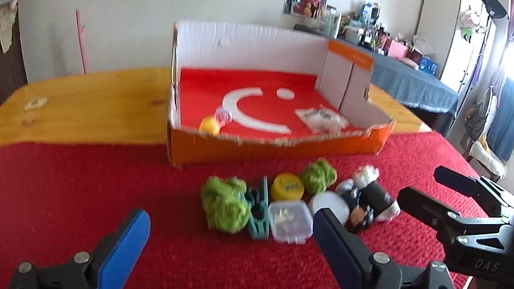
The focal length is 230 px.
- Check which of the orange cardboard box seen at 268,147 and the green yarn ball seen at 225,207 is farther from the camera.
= orange cardboard box
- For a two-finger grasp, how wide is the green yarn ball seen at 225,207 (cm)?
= 3.3
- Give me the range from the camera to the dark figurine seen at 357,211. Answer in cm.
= 17.4
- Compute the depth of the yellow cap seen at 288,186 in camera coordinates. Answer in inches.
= 7.7
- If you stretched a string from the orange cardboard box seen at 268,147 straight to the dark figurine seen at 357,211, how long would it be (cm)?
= 10.2
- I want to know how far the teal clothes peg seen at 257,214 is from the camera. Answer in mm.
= 175
